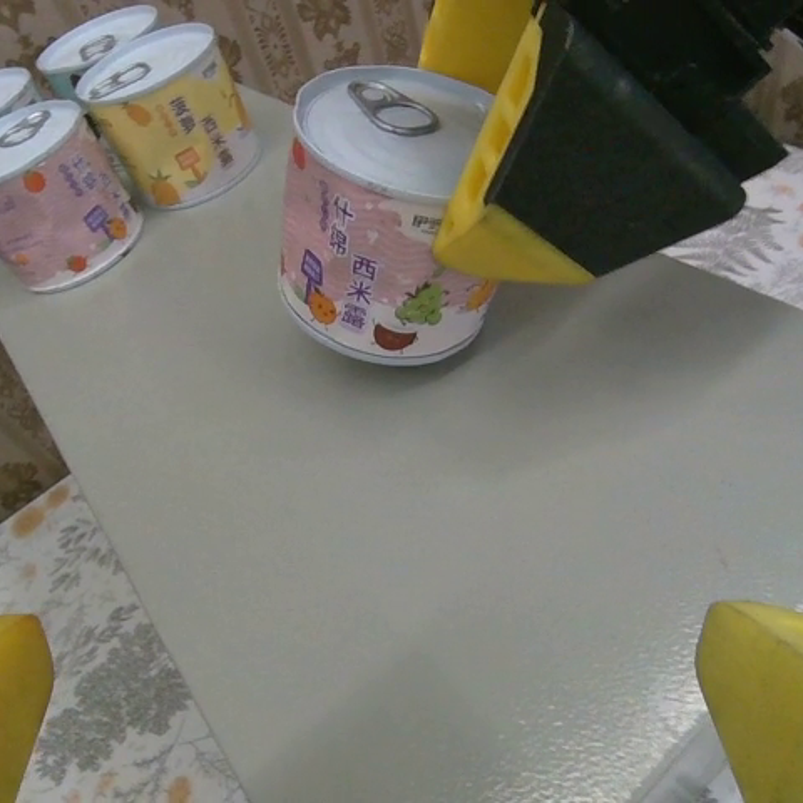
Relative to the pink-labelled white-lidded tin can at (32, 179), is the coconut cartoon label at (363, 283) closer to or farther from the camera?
closer
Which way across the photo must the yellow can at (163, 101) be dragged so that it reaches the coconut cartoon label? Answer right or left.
right
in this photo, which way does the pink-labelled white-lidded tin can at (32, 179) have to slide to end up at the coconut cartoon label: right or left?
right
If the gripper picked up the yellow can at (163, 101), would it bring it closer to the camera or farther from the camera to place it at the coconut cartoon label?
closer
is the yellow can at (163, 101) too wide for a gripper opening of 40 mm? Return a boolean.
true
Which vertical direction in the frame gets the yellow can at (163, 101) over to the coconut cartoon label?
down
